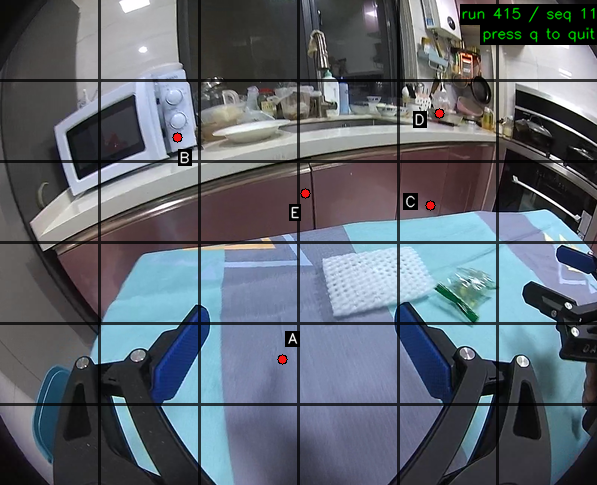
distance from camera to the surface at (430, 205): 0.880 m.
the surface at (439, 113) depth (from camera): 0.991 m.
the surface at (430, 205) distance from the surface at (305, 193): 0.631 m.
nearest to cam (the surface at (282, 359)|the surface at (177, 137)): The surface at (282, 359).
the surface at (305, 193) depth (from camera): 0.581 m.
